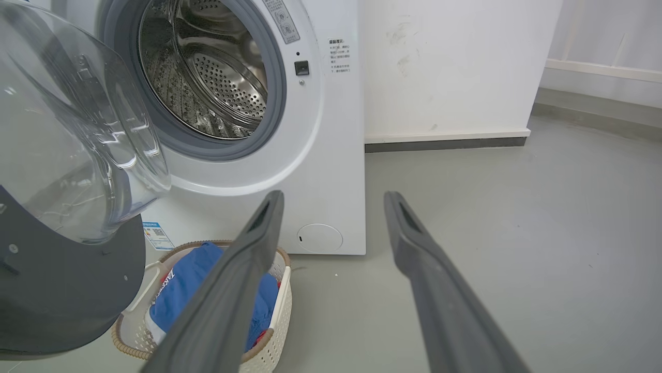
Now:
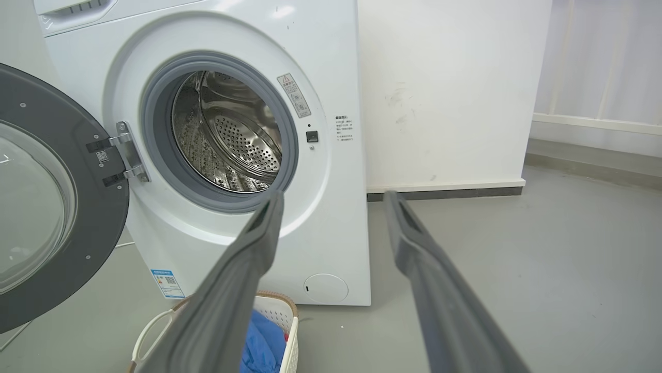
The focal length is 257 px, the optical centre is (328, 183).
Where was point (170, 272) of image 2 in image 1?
[157, 224]
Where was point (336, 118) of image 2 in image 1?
[330, 42]
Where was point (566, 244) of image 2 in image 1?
[567, 196]
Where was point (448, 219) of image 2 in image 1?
[447, 170]
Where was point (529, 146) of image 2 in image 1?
[538, 95]
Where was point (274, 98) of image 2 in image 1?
[256, 20]
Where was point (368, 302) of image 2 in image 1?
[363, 252]
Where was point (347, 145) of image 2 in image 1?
[343, 77]
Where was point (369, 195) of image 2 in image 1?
[367, 145]
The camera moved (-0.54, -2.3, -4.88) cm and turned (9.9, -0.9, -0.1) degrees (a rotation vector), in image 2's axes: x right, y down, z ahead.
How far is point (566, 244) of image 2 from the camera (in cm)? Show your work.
In image 1: (567, 196)
Lens distortion: too large to triangulate
Estimated depth ≈ 80.2 cm
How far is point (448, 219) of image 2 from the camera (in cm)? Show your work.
In image 1: (447, 170)
Lens distortion: small
Corrected for the turn = (447, 170) rotated by (-9.9, 0.9, 0.1) degrees = (453, 215)
Shift in x = 453 - 448 = 5 px, too small to triangulate
Estimated depth ≈ 100.9 cm
